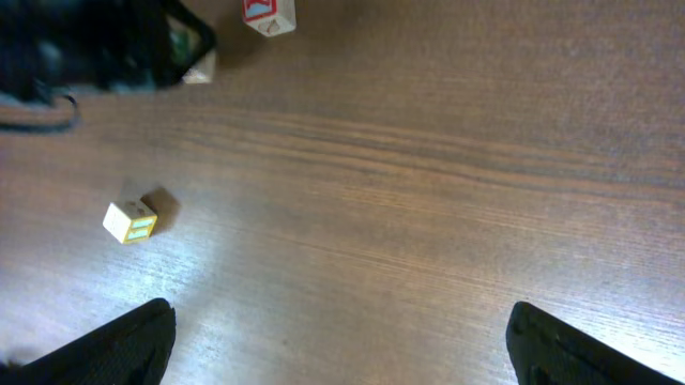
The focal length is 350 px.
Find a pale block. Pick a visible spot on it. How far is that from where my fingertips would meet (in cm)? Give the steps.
Where the fingertips would meet: pixel (338, 318), depth ≈ 9.5 cm
Pale block: pixel (130, 220), depth ≈ 32.5 cm
Ahead = object depth - fingertip depth = 32.5 - 9.5 = 23.0 cm
Right of the fingertips ≈ -19.7 cm
Down from the fingertips ≈ -0.7 cm
Total distance = √(ahead² + right² + down²) = √(23.0² + (-19.7)² + (-0.7)²) = 30.3 cm
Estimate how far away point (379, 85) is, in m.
0.265
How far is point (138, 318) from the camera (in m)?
0.080
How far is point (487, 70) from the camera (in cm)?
24.0
